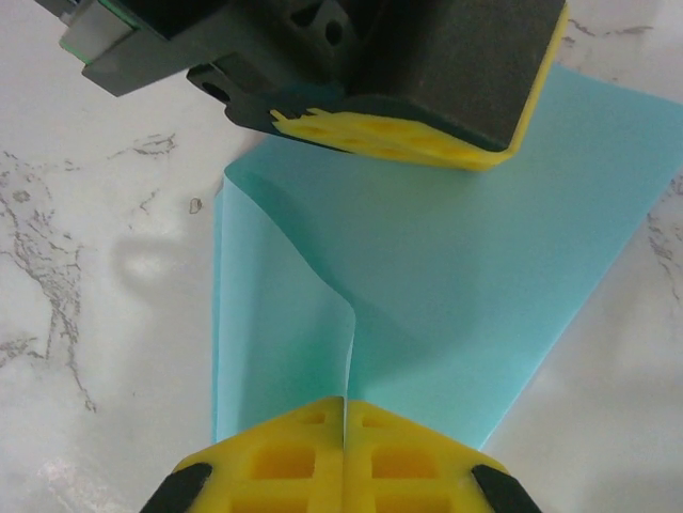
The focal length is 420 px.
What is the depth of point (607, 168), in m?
0.116
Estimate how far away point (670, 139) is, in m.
0.118
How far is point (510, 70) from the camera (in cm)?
7.4
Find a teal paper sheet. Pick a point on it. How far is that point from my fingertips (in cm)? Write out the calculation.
Where the fingertips would meet: at (344, 422), depth: about 9.3 cm
Teal paper sheet: at (463, 271), depth: about 10.9 cm
Ahead = object depth - fingertip depth = 10.9 - 9.3 = 1.6 cm
Right of the fingertips: about 3.1 cm
Down from the fingertips: about -3.3 cm
Distance = sqrt(ahead^2 + right^2 + down^2) = sqrt(1.6^2 + 3.1^2 + (-3.3)^2) = 4.8 cm
